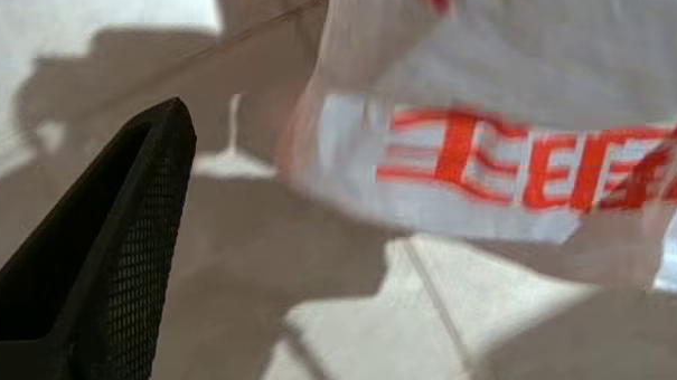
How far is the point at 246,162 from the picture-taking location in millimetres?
281

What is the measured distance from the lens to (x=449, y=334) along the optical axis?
312 mm

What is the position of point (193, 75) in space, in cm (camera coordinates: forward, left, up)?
(27.1, 5.4, 4.3)

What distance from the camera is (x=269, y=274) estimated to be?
29.2cm

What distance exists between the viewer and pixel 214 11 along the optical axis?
0.883 ft

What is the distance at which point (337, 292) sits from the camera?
0.299 metres

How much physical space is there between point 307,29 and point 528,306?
153 mm

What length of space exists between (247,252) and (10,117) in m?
0.098

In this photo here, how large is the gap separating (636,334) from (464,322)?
0.085 metres

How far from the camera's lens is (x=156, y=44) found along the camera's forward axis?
10.54 inches

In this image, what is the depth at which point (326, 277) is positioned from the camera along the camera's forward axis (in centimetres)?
29.6

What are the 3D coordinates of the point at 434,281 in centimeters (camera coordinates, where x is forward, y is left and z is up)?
(30.5, -4.0, -3.8)

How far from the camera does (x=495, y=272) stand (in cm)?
30.9

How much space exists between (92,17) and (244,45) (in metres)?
0.054

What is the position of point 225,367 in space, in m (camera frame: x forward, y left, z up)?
(0.297, 0.045, -0.070)

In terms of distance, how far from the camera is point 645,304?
1.073ft
